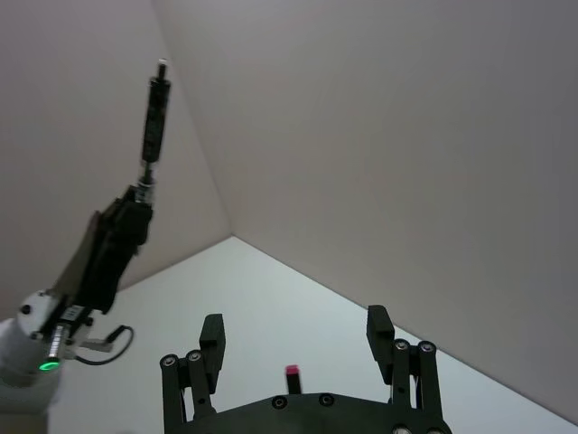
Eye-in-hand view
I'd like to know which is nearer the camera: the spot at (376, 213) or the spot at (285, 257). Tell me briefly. That would be the spot at (376, 213).
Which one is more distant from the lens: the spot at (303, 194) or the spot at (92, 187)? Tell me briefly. The spot at (92, 187) is farther.
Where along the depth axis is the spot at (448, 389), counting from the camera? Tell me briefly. It's roughly 43.3 cm from the lens.
